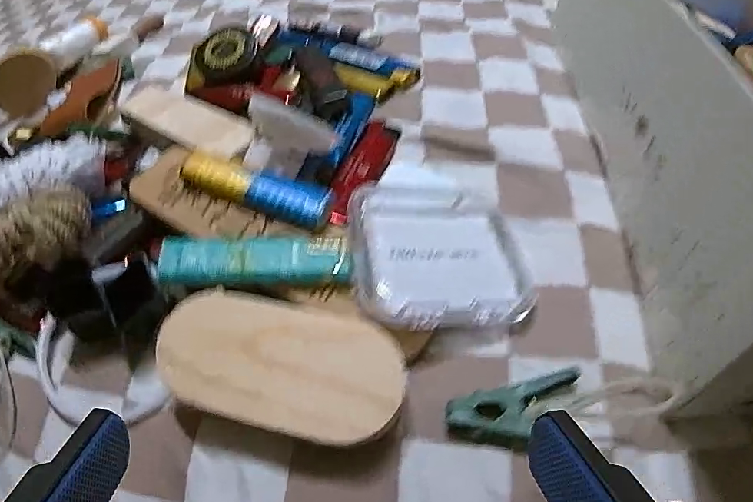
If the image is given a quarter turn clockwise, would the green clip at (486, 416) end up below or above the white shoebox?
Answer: above
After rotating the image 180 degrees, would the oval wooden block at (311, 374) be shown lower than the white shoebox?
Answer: no
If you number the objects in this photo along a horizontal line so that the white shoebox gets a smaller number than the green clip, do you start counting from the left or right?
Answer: right
